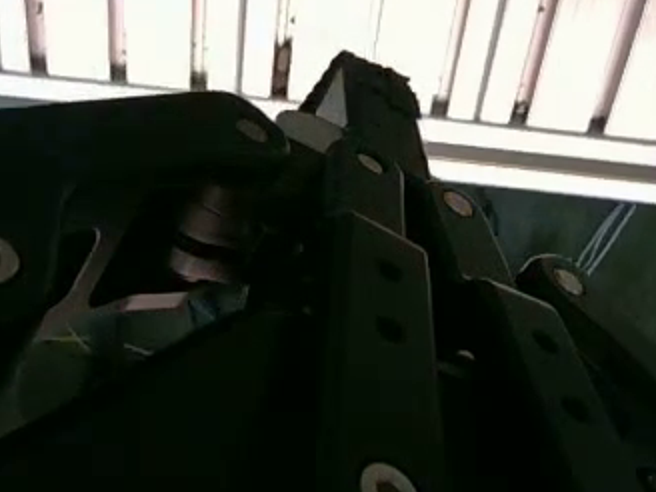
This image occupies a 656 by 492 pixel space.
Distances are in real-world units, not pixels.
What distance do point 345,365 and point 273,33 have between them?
309mm

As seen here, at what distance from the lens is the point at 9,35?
0.37m

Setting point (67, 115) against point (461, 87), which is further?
point (461, 87)

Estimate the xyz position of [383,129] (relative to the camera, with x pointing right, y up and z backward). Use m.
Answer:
(0.010, 0.022, -0.150)

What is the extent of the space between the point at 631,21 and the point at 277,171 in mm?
302

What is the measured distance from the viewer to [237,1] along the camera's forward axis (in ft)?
1.17

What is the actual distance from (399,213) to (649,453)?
4.7 cm

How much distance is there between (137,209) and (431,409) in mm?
45

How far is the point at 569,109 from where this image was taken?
1.273ft

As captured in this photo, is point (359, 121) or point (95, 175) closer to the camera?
point (95, 175)

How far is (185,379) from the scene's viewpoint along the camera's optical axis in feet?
0.26

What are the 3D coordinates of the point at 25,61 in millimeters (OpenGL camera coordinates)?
(-149, 91, -379)

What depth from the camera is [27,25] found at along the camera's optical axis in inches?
14.51

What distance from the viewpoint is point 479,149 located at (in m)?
0.41

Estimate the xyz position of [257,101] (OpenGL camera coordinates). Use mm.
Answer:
(-36, 73, -391)

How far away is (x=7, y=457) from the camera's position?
65mm

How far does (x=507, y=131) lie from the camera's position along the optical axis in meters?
0.40

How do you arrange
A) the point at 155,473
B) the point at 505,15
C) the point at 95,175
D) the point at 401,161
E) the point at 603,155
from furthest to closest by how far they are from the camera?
the point at 603,155 → the point at 505,15 → the point at 401,161 → the point at 95,175 → the point at 155,473

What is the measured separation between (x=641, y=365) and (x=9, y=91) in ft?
1.17

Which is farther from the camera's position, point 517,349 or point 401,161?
point 401,161

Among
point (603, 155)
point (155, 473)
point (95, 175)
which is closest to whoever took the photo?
point (155, 473)

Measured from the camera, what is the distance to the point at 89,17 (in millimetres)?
364
